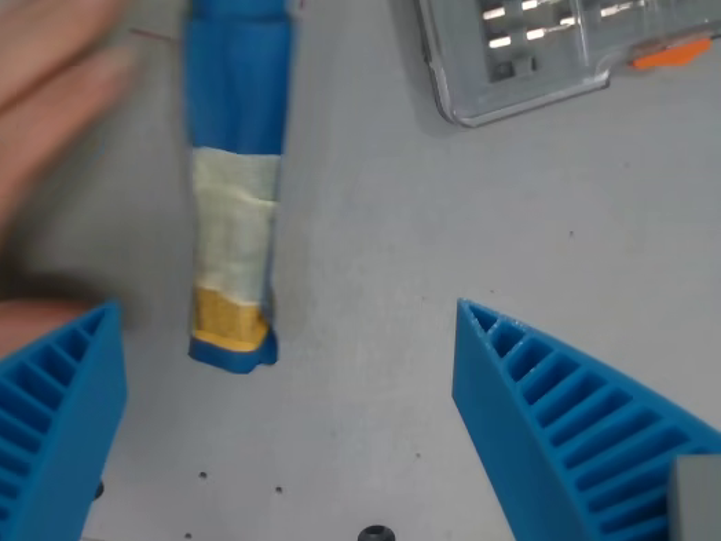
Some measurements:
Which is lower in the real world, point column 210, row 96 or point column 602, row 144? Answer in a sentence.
Point column 602, row 144 is lower.

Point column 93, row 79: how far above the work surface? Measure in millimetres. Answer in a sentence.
It's 33 millimetres up.

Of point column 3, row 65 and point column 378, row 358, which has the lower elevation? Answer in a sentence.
It's point column 378, row 358.

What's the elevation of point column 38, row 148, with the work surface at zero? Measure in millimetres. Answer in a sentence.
It's 43 millimetres up.

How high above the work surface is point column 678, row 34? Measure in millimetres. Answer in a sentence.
Its height is 17 millimetres.

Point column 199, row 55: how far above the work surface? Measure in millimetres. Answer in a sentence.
Its height is 22 millimetres.

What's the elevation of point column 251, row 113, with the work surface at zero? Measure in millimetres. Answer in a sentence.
It's 28 millimetres up.

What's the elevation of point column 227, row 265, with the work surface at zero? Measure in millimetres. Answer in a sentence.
It's 26 millimetres up.

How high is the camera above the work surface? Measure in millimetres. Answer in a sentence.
The camera is at 318 millimetres.

